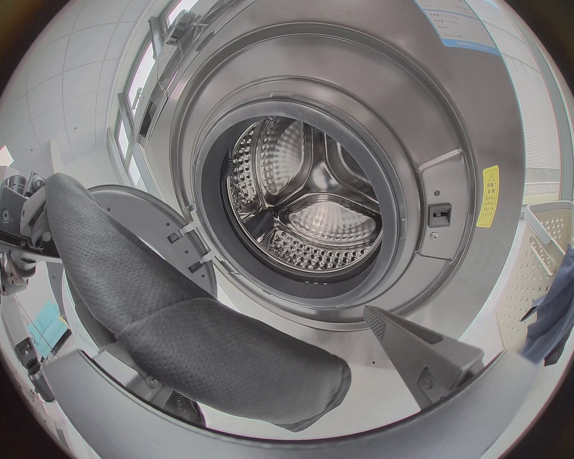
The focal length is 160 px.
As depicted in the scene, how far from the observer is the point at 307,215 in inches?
20.63

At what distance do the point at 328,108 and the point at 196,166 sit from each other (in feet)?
0.667

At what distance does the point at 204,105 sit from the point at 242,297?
1.381ft

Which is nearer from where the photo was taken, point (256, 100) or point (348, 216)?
point (256, 100)

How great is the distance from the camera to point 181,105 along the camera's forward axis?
0.158 meters

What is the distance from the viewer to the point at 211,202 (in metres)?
0.276

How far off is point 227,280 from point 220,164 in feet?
0.909

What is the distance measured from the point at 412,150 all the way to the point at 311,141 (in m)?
0.342

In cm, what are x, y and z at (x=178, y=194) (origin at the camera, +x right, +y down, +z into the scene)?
(-23.4, -7.5, 28.6)

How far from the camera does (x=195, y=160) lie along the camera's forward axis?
0.203m

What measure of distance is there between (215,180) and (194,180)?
38mm

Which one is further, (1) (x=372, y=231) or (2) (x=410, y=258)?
(1) (x=372, y=231)

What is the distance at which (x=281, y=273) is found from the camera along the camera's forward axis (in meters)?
0.344

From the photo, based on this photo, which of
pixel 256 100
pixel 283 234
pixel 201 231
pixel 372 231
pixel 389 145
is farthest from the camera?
pixel 283 234

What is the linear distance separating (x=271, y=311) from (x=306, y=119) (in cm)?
37.4

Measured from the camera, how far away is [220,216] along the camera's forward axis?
0.306 m

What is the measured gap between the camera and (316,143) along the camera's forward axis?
0.381 metres

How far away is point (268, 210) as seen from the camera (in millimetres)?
544

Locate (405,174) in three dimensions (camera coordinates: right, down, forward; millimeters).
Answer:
(100, -46, 107)

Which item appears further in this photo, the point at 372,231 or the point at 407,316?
the point at 372,231

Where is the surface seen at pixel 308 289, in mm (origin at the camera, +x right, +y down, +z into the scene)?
(42, 117, 288)

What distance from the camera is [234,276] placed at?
0.368 metres

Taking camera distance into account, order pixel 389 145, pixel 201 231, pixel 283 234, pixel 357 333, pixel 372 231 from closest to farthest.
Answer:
1. pixel 389 145
2. pixel 357 333
3. pixel 201 231
4. pixel 372 231
5. pixel 283 234
